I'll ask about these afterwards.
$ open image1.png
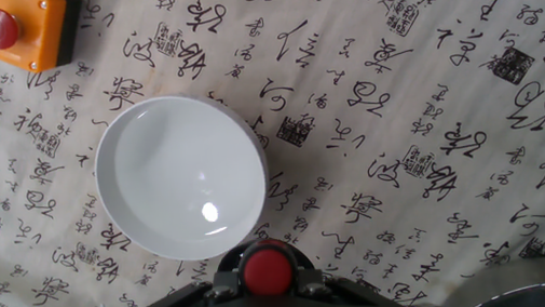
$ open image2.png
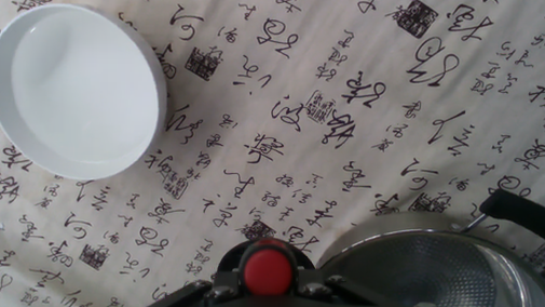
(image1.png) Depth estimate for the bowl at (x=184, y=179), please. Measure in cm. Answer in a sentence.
The distance between the lens and the bowl at (x=184, y=179) is 56.2 cm.
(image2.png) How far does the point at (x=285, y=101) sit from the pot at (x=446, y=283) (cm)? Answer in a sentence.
Taking depth into account, the pot at (x=446, y=283) and the point at (x=285, y=101) are 29.5 cm apart.
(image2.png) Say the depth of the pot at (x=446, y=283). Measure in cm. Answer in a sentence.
The distance between the lens and the pot at (x=446, y=283) is 59.3 cm.
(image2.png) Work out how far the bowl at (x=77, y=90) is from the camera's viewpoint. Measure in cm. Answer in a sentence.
The distance from the camera to the bowl at (x=77, y=90) comes out to 55.0 cm.
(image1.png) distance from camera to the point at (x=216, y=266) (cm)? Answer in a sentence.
The point at (x=216, y=266) is at a depth of 62.3 cm.
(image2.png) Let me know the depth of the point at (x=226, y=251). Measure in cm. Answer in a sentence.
The distance from the camera to the point at (x=226, y=251) comes out to 62.6 cm.
